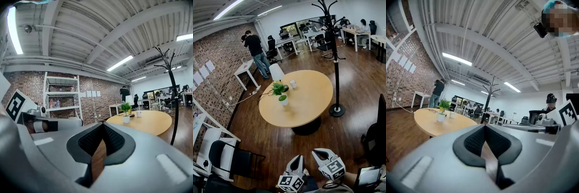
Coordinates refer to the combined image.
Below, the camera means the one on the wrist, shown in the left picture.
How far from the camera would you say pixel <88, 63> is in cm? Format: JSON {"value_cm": 226}
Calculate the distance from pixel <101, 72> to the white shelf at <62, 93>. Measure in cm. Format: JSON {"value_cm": 223}
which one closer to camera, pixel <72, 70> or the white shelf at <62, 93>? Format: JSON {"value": "white shelf at <62, 93>"}
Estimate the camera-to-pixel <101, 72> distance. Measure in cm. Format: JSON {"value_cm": 295}
